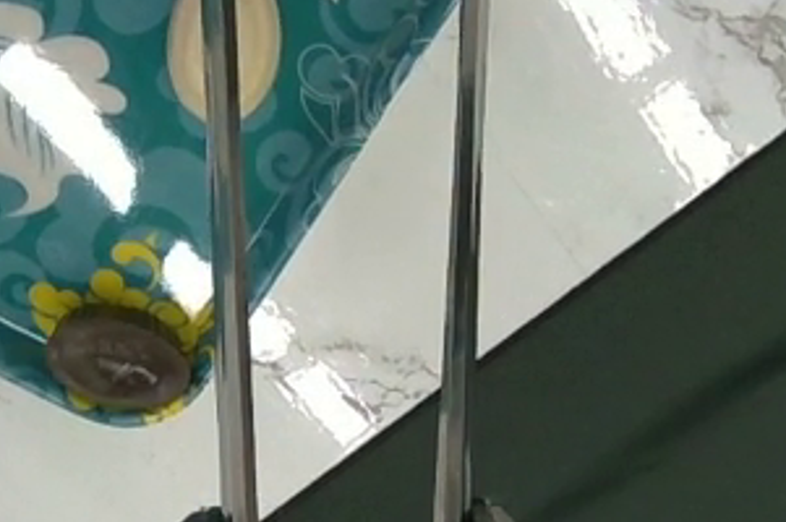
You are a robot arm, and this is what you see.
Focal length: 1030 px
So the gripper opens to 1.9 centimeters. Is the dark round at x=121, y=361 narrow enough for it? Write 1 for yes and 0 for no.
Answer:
0
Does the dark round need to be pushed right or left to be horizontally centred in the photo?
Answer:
right
